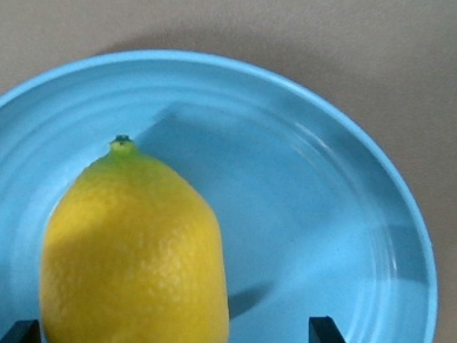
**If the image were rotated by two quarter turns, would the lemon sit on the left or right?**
right

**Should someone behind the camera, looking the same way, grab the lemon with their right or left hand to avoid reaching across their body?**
left

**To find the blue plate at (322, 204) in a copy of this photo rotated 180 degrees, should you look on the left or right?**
left

